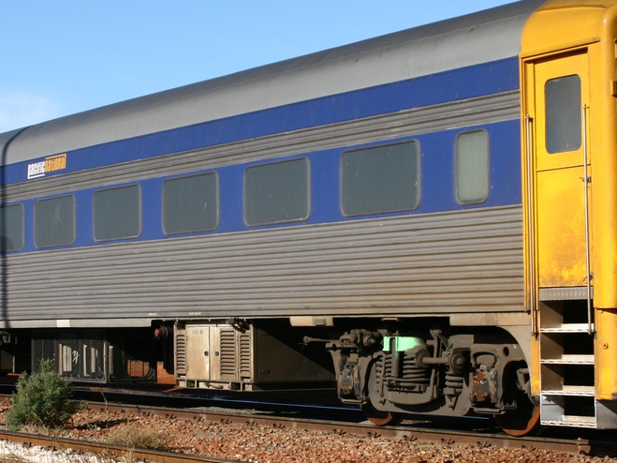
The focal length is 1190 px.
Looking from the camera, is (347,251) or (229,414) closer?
(347,251)

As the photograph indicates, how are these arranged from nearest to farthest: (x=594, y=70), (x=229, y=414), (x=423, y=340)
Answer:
1. (x=594, y=70)
2. (x=423, y=340)
3. (x=229, y=414)

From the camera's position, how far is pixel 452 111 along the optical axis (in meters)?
11.1

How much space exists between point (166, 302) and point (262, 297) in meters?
1.99

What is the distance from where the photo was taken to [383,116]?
11813 millimetres

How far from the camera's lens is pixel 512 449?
10.6 m

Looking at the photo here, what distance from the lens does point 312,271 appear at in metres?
12.6

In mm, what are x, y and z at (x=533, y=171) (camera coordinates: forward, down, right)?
(10241, -519, 1931)

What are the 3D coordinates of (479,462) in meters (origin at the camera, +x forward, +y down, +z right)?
(10.28, 1.98, 1.47)

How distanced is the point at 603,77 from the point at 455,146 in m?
1.75

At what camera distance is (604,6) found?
9.77 metres

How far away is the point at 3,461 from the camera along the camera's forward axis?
389 inches

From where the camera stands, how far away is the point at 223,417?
46.9 ft

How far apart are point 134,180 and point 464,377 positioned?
5.91 m

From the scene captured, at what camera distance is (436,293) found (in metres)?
11.1

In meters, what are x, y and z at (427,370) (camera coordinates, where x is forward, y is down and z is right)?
(11.68, 1.36, 1.16)

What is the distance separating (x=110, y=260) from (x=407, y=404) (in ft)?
17.9

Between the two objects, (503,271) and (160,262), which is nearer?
(503,271)

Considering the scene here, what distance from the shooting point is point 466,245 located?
10.9 m

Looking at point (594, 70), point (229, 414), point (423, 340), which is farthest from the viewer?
point (229, 414)

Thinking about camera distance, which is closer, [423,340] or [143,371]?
[423,340]

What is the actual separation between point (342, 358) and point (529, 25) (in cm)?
431

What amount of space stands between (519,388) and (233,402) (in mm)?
7433
